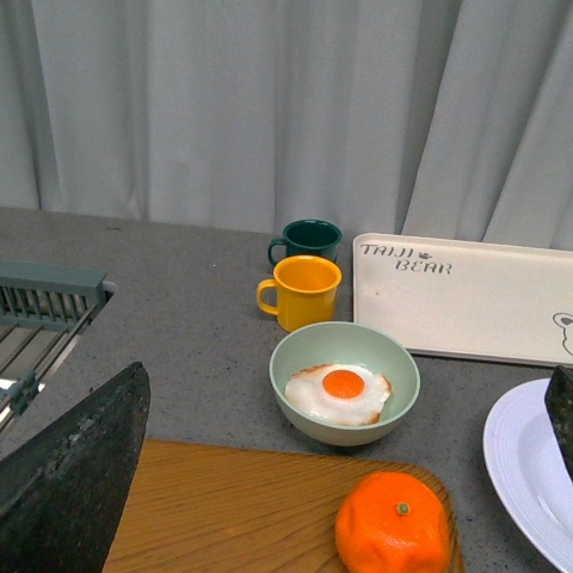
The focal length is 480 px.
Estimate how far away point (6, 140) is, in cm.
72.9
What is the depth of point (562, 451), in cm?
9.4
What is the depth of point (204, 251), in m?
0.71
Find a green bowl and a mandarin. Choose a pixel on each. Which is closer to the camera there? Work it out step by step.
Green bowl: pixel (344, 437), depth ≈ 38.0 cm
Mandarin: pixel (393, 525), depth ≈ 29.4 cm
Compare the depths: 29.4 < 38.0
Answer: mandarin
